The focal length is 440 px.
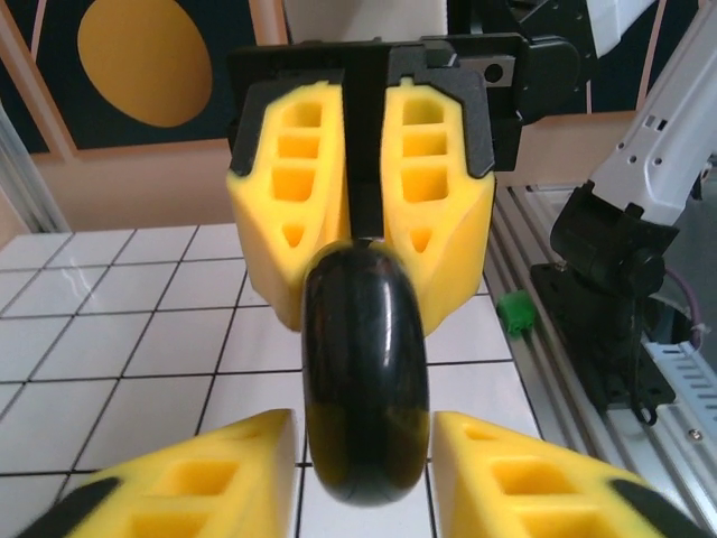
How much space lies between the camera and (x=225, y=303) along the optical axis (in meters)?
0.534

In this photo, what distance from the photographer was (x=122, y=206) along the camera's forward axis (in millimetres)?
736

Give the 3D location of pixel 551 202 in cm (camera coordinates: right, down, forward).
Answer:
(29.4, -10.4, 66.4)

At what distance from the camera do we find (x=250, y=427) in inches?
3.12

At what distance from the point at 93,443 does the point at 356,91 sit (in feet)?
1.333

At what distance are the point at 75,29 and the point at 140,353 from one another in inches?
17.58

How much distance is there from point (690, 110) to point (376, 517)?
0.369m

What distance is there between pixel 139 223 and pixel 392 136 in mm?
750

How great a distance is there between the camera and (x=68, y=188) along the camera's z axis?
719 millimetres

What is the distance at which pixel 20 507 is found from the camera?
1.158ft

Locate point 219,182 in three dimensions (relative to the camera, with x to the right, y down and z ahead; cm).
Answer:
(-22.0, -14.3, 70.9)

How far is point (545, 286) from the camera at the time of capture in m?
0.501

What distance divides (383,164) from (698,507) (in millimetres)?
379

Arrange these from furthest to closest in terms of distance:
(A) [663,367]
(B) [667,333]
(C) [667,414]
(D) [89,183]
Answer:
(D) [89,183] → (B) [667,333] → (A) [663,367] → (C) [667,414]

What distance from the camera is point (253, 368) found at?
45.1cm

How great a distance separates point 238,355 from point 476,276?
0.398m

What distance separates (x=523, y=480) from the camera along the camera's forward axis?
6.6 cm

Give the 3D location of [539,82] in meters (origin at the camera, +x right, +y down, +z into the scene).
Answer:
(0.088, -0.091, 0.212)

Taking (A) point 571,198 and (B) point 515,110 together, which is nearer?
(B) point 515,110

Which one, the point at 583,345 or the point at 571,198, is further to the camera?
the point at 583,345

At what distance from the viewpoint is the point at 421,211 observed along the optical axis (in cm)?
9.6

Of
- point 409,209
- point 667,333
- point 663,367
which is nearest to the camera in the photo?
point 409,209
